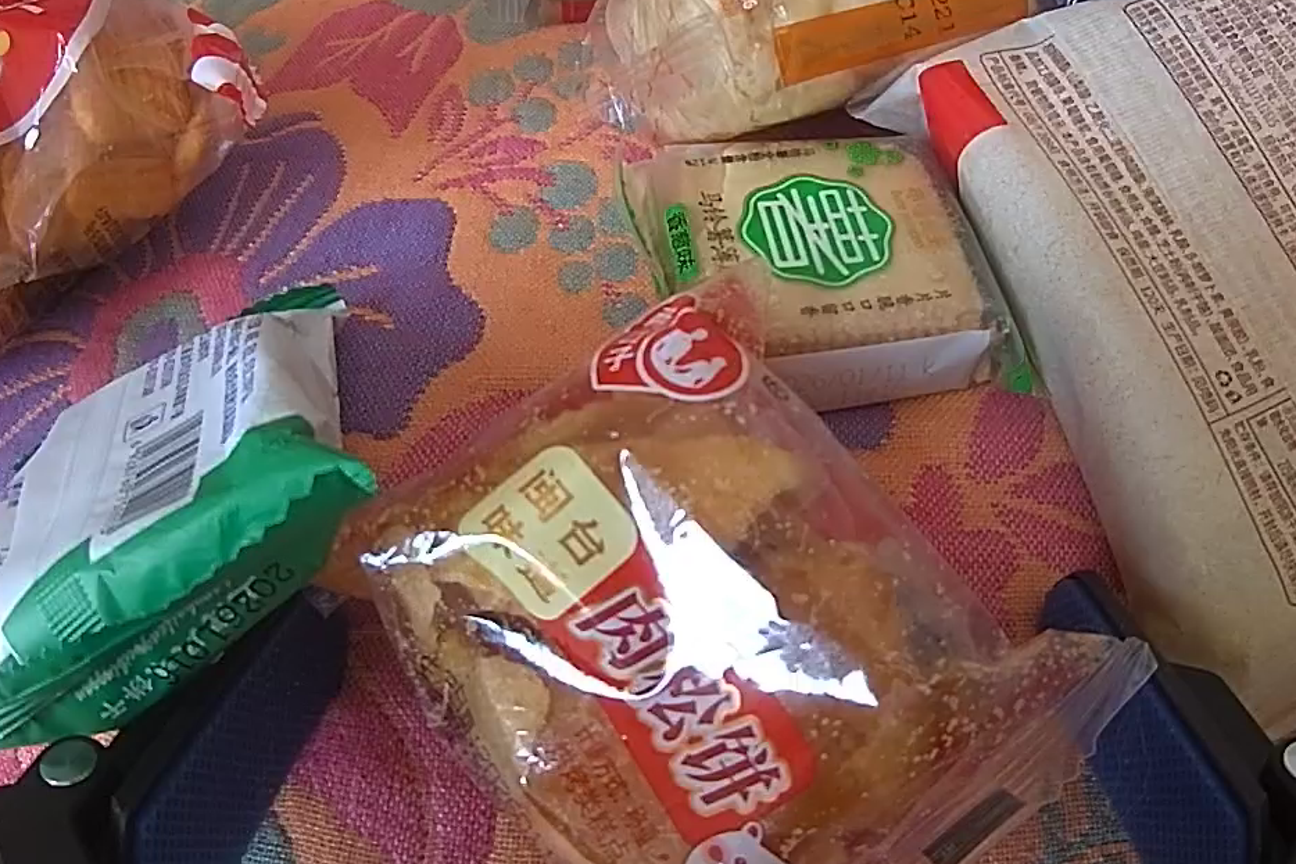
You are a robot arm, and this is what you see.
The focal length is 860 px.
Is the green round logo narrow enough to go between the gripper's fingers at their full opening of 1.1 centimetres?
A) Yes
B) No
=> B
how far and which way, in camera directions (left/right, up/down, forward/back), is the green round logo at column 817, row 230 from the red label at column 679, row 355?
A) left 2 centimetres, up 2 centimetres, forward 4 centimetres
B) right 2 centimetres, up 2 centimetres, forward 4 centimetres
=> B
